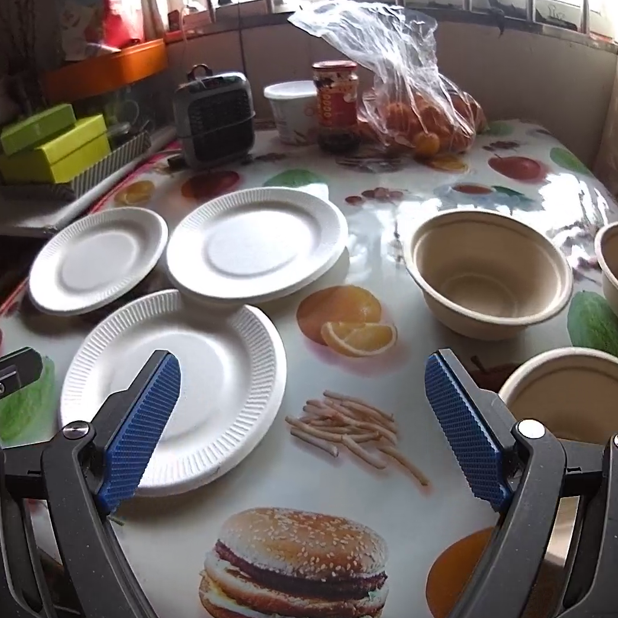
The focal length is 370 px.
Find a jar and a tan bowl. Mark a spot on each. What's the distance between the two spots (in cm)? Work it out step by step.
Jar: at (335, 79), depth ≈ 45.9 cm
Tan bowl: at (489, 276), depth ≈ 27.8 cm
Offset across the image ≈ 28.4 cm
Depth offset = 45.9 - 27.8 = 18.1 cm
Straight-line distance = √(offset across the image² + depth offset²) = √(28.4² + 18.1²) = 33.7 cm
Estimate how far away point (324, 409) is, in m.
0.213
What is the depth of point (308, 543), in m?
0.146
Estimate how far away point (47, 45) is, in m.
0.662
